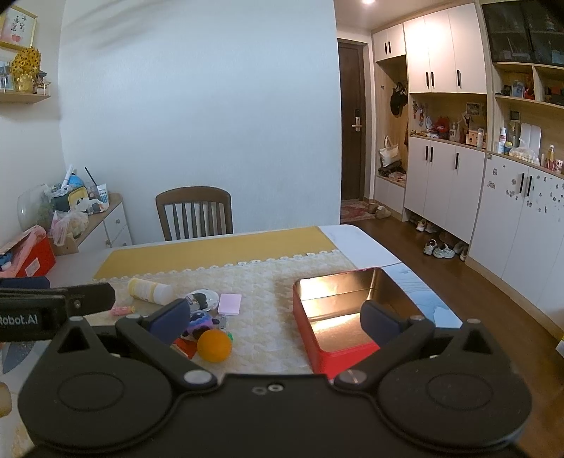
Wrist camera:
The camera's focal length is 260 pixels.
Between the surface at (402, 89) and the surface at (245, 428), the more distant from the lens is the surface at (402, 89).
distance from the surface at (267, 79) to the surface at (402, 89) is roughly 2.255m
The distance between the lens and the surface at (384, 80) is 2.556m.
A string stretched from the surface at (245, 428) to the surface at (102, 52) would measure 1.662m.
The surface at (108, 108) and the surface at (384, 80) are 2.949m apart.
